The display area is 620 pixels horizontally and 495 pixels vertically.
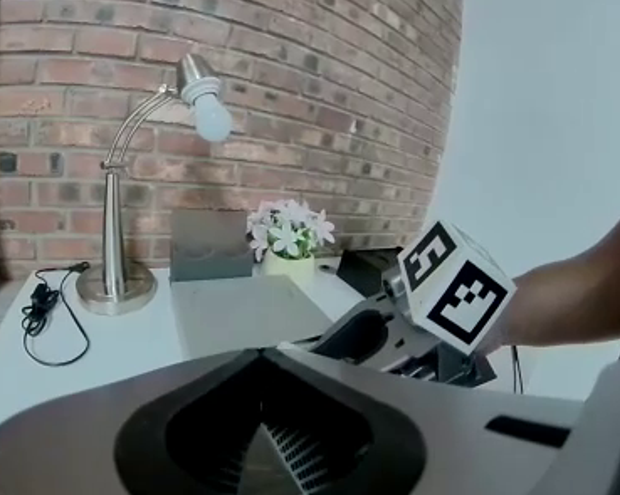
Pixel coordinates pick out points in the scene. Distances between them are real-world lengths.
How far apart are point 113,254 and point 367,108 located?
2.395 feet

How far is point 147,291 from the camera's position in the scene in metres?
0.400

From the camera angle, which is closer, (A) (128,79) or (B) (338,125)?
(A) (128,79)

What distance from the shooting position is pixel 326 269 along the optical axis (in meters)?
0.740

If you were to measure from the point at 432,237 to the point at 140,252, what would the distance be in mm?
543

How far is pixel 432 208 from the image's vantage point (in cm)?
105.8

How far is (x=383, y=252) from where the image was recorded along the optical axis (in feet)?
2.502

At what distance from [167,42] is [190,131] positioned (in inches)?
7.28

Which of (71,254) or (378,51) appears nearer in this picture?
(71,254)

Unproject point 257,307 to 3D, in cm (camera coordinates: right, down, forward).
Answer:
(-8.5, 10.3, 41.5)

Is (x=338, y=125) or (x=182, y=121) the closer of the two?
(x=182, y=121)

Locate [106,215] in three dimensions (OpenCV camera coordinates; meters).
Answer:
(-0.331, -0.049, 0.331)

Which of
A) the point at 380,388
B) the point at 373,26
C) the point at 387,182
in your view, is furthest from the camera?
the point at 387,182

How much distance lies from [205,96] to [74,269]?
1.468 ft

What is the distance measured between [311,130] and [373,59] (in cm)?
30.1

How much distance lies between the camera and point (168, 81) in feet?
1.231

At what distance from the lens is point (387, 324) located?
0.241 m

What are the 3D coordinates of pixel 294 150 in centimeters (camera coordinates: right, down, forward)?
(-3.2, -24.0, 59.9)

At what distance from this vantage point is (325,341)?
0.282 metres

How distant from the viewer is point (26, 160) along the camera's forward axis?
26.9cm

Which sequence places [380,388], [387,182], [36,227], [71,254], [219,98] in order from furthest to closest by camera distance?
[387,182], [71,254], [36,227], [219,98], [380,388]

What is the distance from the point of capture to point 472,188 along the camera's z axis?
92.0 cm

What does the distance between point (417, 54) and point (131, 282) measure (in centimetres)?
105.0
